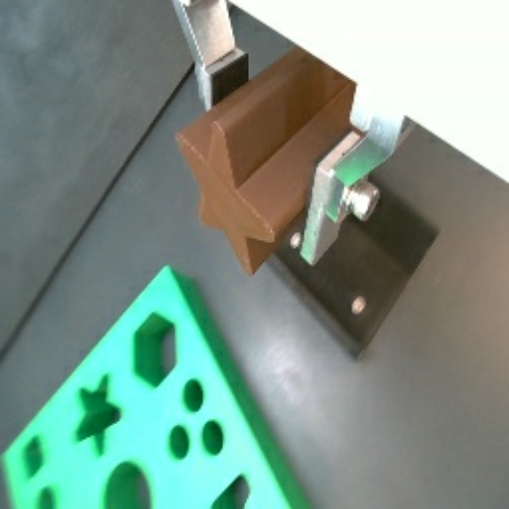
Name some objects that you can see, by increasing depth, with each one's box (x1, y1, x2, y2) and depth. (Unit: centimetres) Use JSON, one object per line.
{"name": "green shape sorter board", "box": [2, 268, 308, 509], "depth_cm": 27.9}
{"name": "black metal bracket", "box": [272, 179, 437, 356], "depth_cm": 29.2}

